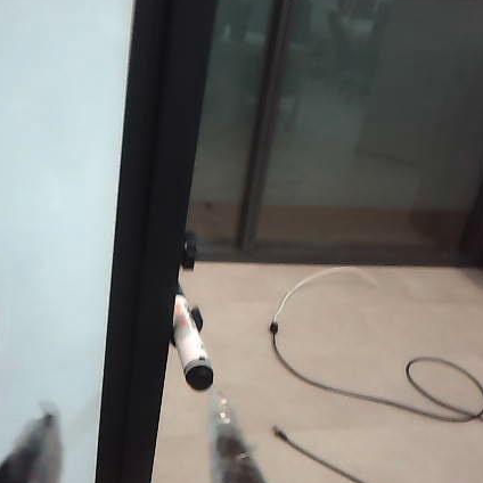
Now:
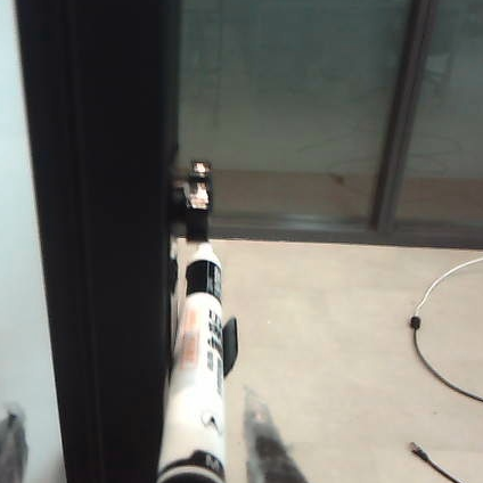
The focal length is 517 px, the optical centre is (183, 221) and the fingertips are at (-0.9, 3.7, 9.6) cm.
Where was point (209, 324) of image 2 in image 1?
[186, 309]
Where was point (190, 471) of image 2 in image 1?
[200, 364]
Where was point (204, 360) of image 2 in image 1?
[190, 323]
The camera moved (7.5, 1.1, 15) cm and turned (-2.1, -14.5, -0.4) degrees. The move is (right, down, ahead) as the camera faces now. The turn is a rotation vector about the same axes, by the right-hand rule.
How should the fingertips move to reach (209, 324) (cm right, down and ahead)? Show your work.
Match in image 1: (186, 309)
Lens distortion: small
Corrected for the turn = (186, 309) rotated by (2.1, 14.5, 0.4) degrees = (319, 293)
Shift in x = 319 − 209 = 110 px
Pixels from centre = 319 − 183 = 136 px
Depth = (focal length × move right − pixels from centre × move ahead) ÷ shift = (517 × 7.5 − 136 × 15) ÷ 110 = (3877.5 − 2040) ÷ 110 = 1837.5 ÷ 110 = 16.7 cm
Right of the camera = (x − centre x) × depth ÷ focal length = (209 − 183) × 16.7 ÷ 517 = 0.8 cm
Down from the camera = (y − centre y) × depth ÷ focal length = (324 − 221) × 16.7 ÷ 517 = 3.3 cm
From the fingertips = (right, down, depth) − fingertips = (0.8, 3.3, 16.7) − (-0.9, 3.7, 9.6) = (1.7, -0.4, 7.1) cm
If I closed now, would that point be between the fingertips? no
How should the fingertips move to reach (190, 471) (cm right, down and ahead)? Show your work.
Match in image 1: (200, 364)
Lens distortion: small
Corrected for the turn = (200, 364) rotated by (2.1, 14.5, 0.4) degrees = (333, 350)
Shift in x = 333 − 190 = 143 px
Pixels from centre = 333 − 183 = 150 px
Depth = (focal length × move right − pixels from centre × move ahead) ÷ shift = (517 × 7.5 − 150 × 15) ÷ 143 = (3877.5 − 2250) ÷ 143 = 1627.5 ÷ 143 = 11.4 cm
Right of the camera = (x − centre x) × depth ÷ focal length = (190 − 183) × 11.4 ÷ 517 = 0.2 cm
Down from the camera = (y − centre y) × depth ÷ focal length = (471 − 221) × 11.4 ÷ 517 = 5.5 cm
From the fingertips = (right, down, depth) − fingertips = (0.2, 5.5, 11.4) − (-0.9, 3.7, 9.6) = (1.1, 1.8, 1.8) cm
If I closed now, would that point be between the fingertips? no
